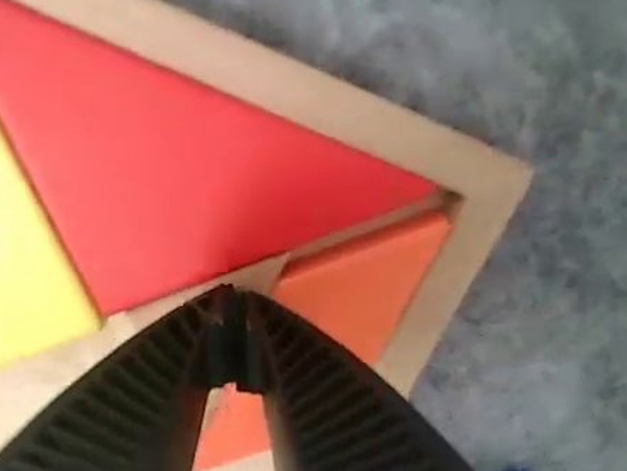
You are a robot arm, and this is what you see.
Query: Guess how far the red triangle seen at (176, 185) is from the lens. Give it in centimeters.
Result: 11.6
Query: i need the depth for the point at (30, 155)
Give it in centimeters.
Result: 11.2
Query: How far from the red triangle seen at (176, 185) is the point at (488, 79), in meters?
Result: 0.062
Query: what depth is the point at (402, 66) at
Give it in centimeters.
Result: 12.2
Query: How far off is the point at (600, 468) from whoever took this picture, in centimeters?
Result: 15.7
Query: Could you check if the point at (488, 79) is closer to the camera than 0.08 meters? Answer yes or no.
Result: No
